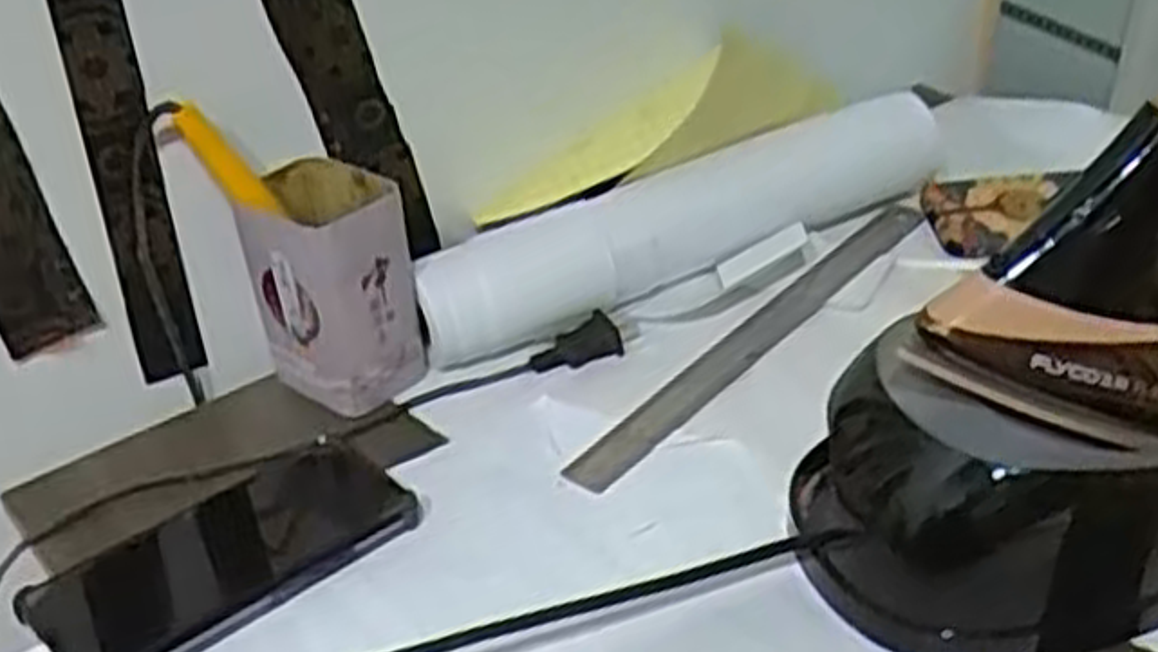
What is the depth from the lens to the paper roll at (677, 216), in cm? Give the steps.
Opposite edges: (425, 318), (939, 134)
Real size across the line of sight ≈ 32.2 cm
Size in pixels = √((939 - 425)² + (318 - 134)²) = 546 px
Focal length ≈ 1290 px
Depth = focal length · real size / size in pixels = 1290 · 32.2 / 546 = 76.1 cm
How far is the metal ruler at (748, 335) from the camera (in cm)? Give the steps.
Opposite edges: (577, 485), (913, 208)
Real size across the line of sight ≈ 24.7 cm
Size in pixels = √((913 - 577)² + (485 - 208)²) = 435 px
Depth = focal length · real size / size in pixels = 1290 · 24.7 / 435 = 73.2 cm
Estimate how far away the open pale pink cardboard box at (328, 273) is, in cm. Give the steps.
Opposite edges: (304, 159), (371, 413)
Real size across the line of sight ≈ 14.0 cm
Size in pixels = √((371 - 304)² + (413 - 159)²) = 263 px
Depth = focal length · real size / size in pixels = 1290 · 14.0 / 263 = 68.7 cm
